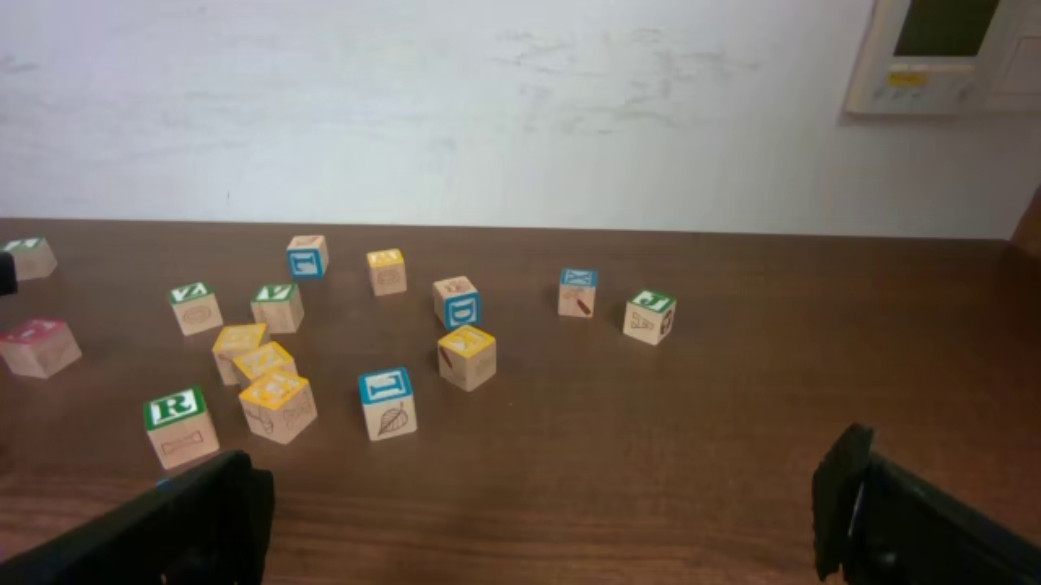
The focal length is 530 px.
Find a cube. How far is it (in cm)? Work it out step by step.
Position in the image: (387, 407)
Opposite edges: (382, 370), (394, 436)
Apparent span = sqrt((394 - 382)**2 + (436 - 370)**2) = 67 px
Physical span ~ 4.2 cm
Distance = focal length * physical span / apparent span = 530 * 4.2 / 67 = 33.2 cm
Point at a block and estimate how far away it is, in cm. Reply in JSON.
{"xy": [179, 423], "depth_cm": 30.3}
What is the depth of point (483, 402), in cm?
36.5
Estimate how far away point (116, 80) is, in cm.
55.8
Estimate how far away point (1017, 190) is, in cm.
59.1
